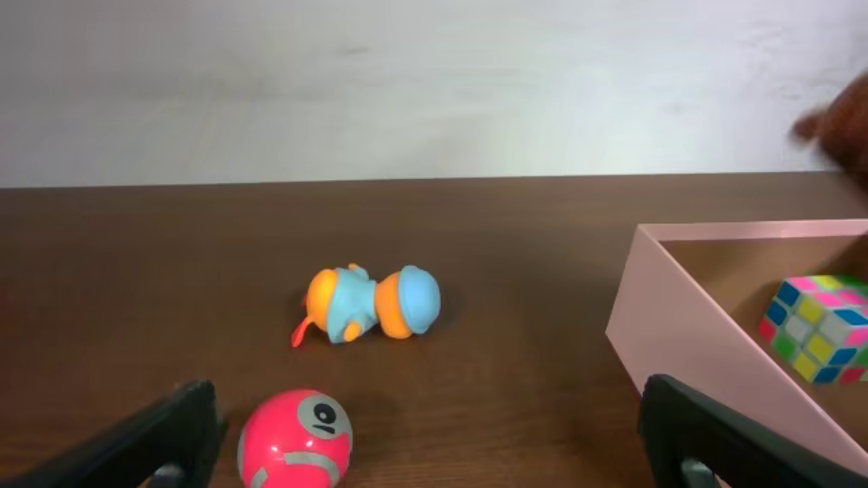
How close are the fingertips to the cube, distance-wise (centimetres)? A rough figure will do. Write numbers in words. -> Thirty-five centimetres
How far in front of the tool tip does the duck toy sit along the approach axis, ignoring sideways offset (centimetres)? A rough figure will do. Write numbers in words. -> Twenty-one centimetres
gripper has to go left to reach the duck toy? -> Yes
